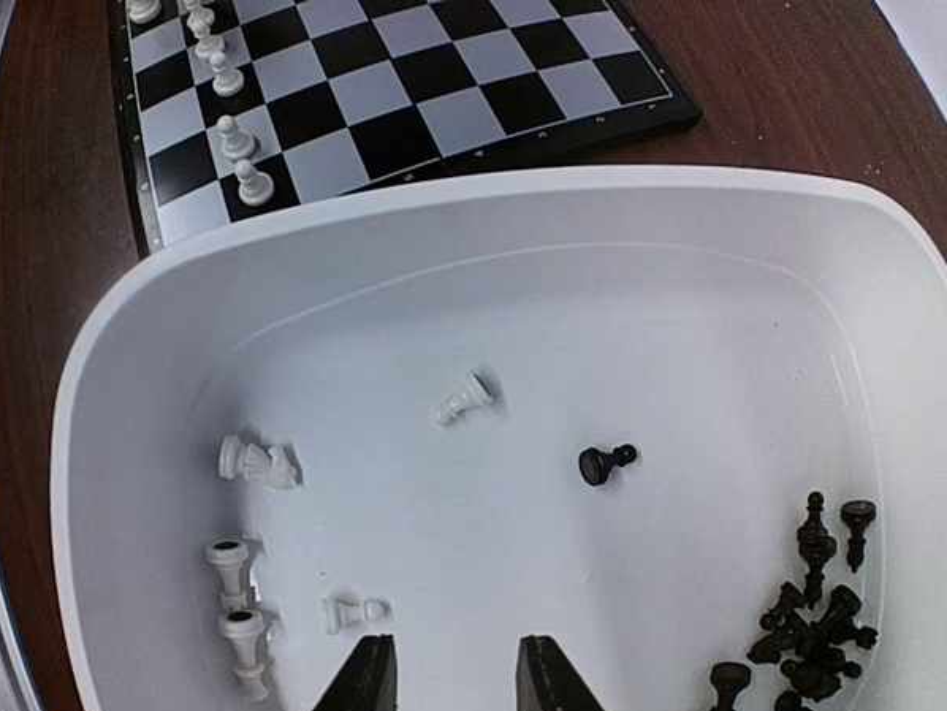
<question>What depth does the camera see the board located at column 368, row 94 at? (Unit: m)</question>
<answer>0.224</answer>
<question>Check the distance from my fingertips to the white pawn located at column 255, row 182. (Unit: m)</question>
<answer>0.196</answer>
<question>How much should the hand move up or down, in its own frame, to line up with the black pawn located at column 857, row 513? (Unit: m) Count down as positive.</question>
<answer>0.057</answer>
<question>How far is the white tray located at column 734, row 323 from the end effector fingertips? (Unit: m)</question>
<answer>0.206</answer>
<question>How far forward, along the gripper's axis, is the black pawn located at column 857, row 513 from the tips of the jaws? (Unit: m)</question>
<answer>0.098</answer>
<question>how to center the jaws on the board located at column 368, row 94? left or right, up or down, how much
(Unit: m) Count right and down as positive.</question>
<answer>[-0.039, -0.117]</answer>
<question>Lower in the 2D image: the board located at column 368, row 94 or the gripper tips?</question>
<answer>the gripper tips</answer>
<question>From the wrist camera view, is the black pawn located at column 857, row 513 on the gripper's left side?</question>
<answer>no</answer>
